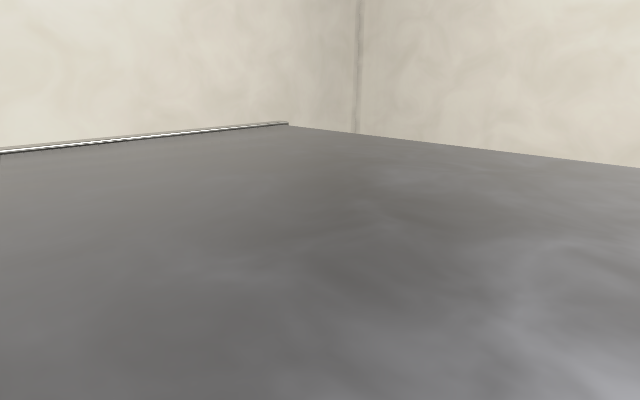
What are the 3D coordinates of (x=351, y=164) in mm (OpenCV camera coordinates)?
(24, -27, 300)

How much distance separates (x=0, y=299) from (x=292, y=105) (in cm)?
323.7

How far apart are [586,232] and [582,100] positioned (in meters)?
3.082

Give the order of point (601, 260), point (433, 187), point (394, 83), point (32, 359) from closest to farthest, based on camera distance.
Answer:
point (32, 359), point (601, 260), point (433, 187), point (394, 83)

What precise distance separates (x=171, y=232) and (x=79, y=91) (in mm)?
2327

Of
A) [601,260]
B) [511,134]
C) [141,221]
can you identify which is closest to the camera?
[601,260]

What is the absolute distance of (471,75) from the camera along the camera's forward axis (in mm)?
3104

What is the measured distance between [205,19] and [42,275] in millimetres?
2741

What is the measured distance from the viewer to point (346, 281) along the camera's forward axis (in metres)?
0.127

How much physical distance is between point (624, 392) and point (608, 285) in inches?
2.12

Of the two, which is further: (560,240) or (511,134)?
(511,134)

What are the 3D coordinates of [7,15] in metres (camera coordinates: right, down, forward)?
(-1.435, -0.847, 1.783)

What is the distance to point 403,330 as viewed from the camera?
102 mm

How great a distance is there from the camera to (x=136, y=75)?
7.419ft

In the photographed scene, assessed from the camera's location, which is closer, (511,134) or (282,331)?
(282,331)

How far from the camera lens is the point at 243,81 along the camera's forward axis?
2828mm

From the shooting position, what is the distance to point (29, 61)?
6.160 ft

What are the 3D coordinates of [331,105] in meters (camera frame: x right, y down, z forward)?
(0.107, -0.880, 3.617)

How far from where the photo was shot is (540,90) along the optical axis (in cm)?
281.1

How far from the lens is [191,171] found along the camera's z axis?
0.272 metres

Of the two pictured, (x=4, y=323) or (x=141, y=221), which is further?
(x=141, y=221)

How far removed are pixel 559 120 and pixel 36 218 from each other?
3.233m

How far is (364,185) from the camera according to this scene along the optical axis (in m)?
0.242
